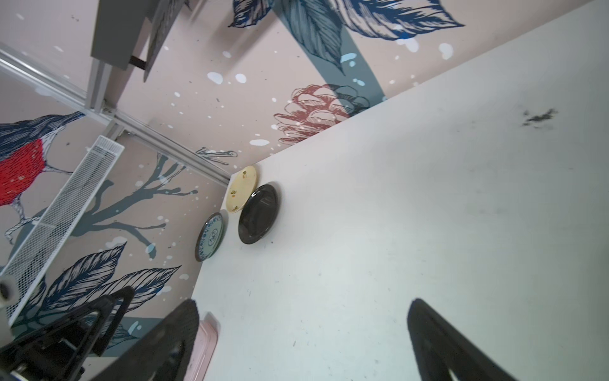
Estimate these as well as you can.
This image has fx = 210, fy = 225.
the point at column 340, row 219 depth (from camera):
15.1 in.
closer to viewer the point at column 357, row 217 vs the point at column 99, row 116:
The point at column 357, row 217.
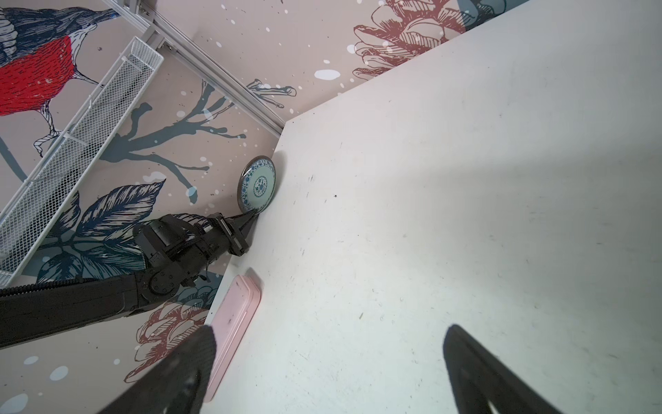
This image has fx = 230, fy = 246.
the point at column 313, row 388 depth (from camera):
11.4 in.
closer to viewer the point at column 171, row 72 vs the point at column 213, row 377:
The point at column 213, row 377.
